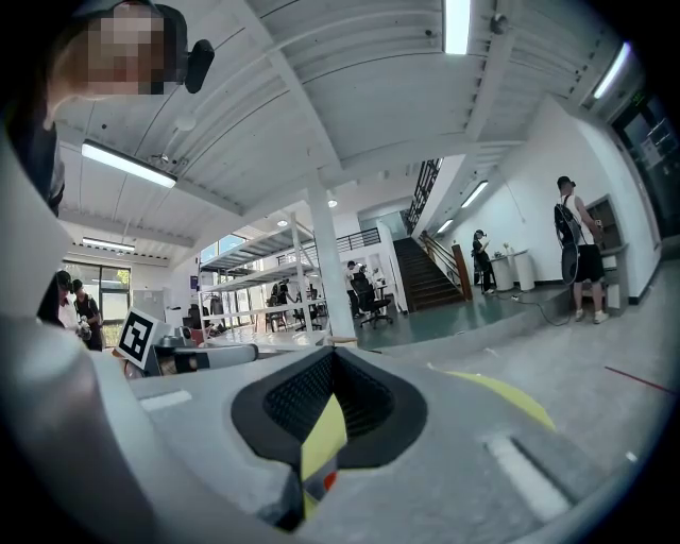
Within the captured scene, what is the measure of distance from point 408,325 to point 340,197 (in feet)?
21.270

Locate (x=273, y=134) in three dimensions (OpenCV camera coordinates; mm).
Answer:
(-719, -1508, 1420)

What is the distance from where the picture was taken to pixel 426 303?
10.852ft

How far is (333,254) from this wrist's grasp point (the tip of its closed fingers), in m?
1.907

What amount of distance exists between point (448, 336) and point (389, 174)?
7.318 m

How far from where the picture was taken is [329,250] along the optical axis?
2.017 meters

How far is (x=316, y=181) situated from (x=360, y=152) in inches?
29.81

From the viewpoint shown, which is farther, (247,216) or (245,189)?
(247,216)

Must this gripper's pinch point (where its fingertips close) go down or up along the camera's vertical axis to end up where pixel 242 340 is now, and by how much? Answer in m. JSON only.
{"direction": "down", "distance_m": 0.940}

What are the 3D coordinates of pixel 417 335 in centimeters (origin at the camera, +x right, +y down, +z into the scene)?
(105.1, 88.5, 191.0)

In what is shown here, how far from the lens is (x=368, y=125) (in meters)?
1.528

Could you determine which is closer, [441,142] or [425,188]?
[441,142]

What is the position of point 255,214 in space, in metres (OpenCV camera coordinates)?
(-1.393, -0.925, 2.476)

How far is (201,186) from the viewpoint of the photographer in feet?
5.816

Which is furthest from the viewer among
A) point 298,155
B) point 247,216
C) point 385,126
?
point 247,216

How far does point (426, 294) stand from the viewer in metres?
3.490

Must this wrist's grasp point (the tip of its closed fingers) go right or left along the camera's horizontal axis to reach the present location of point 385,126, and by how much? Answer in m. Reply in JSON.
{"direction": "right", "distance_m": 0.591}

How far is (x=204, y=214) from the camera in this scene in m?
2.385

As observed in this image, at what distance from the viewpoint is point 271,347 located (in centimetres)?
158.4

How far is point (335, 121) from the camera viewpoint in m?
1.426

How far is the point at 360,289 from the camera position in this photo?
10.374 feet

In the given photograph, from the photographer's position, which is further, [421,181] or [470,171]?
[421,181]

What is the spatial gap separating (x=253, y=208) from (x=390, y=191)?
6.151 meters

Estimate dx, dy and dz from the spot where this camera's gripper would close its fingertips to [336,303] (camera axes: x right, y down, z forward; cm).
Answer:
(-1.0, 36.7, 179.7)

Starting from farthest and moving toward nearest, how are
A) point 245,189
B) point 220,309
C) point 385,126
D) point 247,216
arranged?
point 220,309 > point 247,216 > point 245,189 > point 385,126

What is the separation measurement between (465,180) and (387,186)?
445.4cm

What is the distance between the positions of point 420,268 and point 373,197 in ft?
13.797
